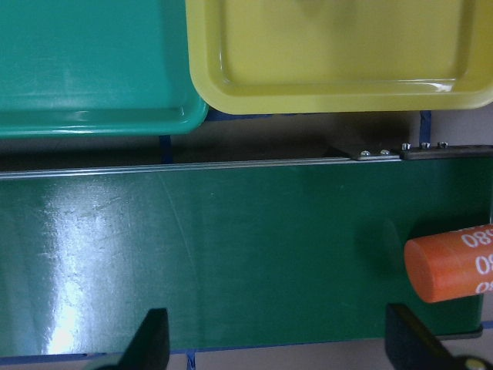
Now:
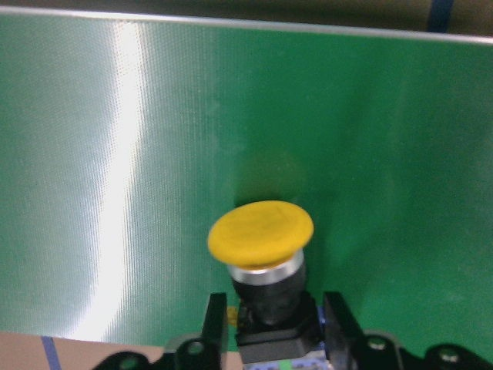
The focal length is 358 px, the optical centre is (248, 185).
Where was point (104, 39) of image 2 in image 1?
out of view
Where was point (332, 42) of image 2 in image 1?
[67, 179]
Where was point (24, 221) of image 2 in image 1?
out of view
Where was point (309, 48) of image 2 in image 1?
[57, 182]
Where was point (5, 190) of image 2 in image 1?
out of view
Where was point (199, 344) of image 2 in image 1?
on the gripper
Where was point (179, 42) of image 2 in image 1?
out of view
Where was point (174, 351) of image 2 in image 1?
on the gripper
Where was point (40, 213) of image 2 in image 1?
out of view
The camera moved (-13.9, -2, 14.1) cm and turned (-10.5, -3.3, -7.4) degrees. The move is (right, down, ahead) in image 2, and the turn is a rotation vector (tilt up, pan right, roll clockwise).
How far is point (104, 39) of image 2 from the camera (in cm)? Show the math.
In image 1: out of view, so can't triangulate
Estimated depth ≈ 12.5 cm
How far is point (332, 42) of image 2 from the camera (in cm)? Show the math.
In image 1: (67, 179)
Lens distortion: small
With the camera's turn undone = (67, 179) rotated by (10.5, 3.3, 7.4) degrees = (94, 91)
Shift in x = 94 - 332 = -238 px
Pixels from centre = 94 - 248 = -154 px
Depth = (focal length * move right - pixels from centre * move ahead) / shift = (358 * (-13.9) - (-154) * 14.1) / (-238) = (-4976.2 - (-2171.4)) / (-238) = -2804.8 / (-238) = 11.8 cm
